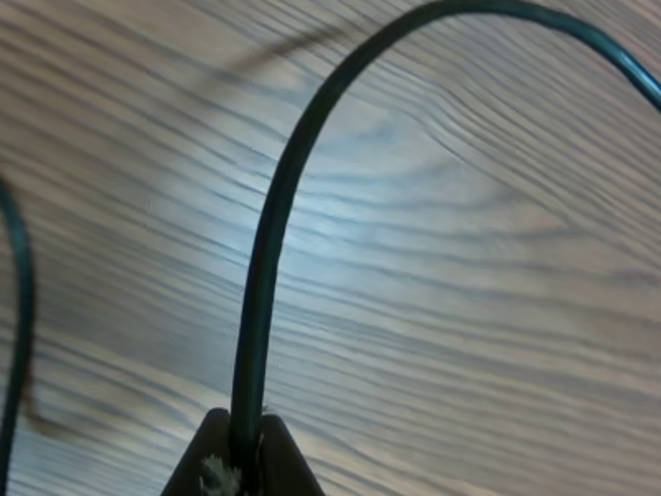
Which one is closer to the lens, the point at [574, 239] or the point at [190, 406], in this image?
The point at [190, 406].

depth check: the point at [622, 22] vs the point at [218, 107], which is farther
The point at [622, 22].

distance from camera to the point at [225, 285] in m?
Approximately 0.196 meters.

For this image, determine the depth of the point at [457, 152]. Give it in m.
Approximately 0.221 meters.

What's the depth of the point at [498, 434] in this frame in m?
Approximately 0.242 meters.

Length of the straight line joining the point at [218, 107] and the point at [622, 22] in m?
Approximately 0.173 meters.

